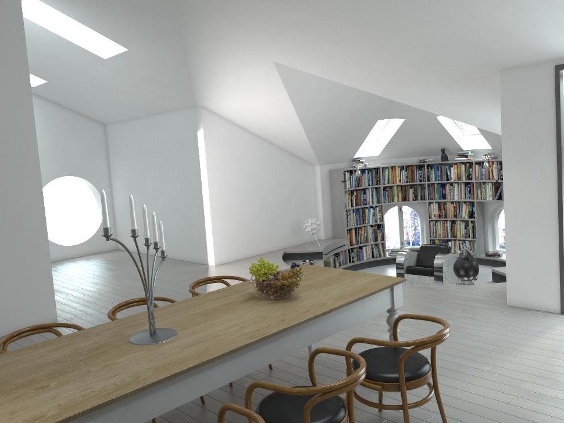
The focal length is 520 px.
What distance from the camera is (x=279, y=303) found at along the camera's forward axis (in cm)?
339

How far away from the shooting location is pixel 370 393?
12.3 ft

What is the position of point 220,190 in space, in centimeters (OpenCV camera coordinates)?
(-102, -34, 853)

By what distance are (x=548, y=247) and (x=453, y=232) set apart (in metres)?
5.37

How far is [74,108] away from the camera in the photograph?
392 inches

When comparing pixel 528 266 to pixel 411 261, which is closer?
pixel 528 266

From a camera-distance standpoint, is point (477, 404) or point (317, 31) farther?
point (317, 31)

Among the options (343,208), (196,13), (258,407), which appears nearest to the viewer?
(258,407)

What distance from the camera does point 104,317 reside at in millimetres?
6079

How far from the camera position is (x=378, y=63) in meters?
5.62

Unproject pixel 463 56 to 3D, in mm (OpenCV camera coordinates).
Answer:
(1806, -1551, 5101)

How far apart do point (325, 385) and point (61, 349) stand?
1.47 meters

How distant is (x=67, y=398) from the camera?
2216 mm

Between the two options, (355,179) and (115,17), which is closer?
(115,17)

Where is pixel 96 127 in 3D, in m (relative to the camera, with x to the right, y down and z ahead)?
(-3.78, -1.71, 10.45)

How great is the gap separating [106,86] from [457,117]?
17.9 feet

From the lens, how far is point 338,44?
17.8ft

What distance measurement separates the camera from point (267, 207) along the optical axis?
30.5ft

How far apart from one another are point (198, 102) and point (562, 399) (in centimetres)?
634

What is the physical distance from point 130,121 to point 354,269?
17.2 feet

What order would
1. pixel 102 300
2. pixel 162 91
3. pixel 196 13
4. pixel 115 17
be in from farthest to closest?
pixel 162 91 → pixel 102 300 → pixel 115 17 → pixel 196 13

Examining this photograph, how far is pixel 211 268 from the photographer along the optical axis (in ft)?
27.2

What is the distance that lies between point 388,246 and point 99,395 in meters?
25.6
